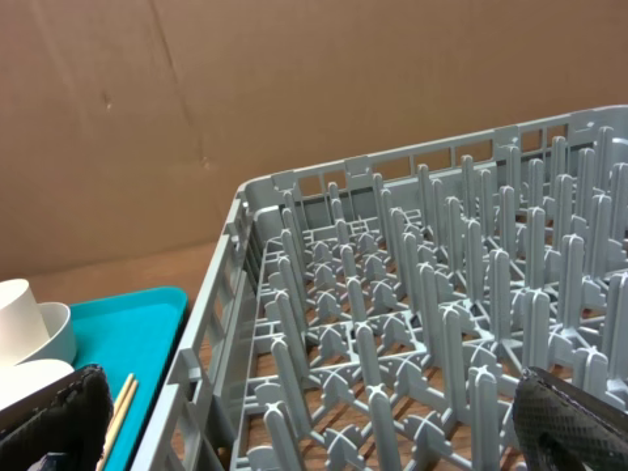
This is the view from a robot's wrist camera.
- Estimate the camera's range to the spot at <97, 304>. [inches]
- Around 20.1 in.
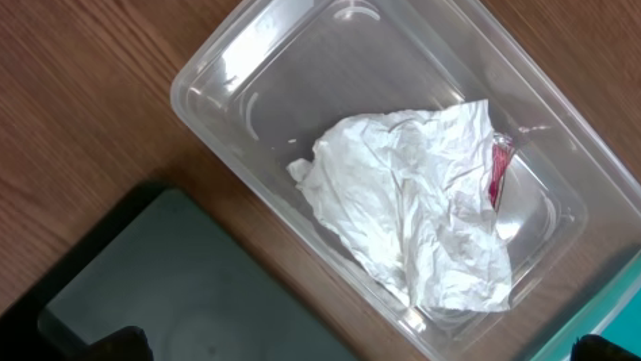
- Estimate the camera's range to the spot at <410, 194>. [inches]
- Around 13.0 in.
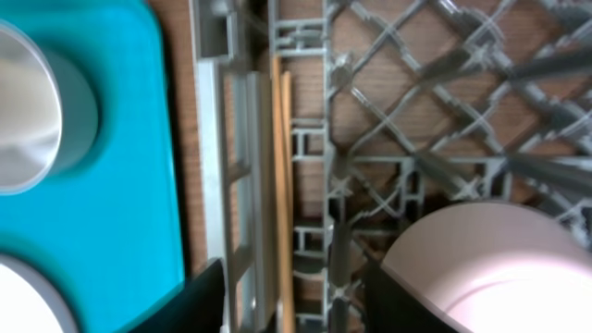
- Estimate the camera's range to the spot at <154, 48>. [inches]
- Around 9.0 in.
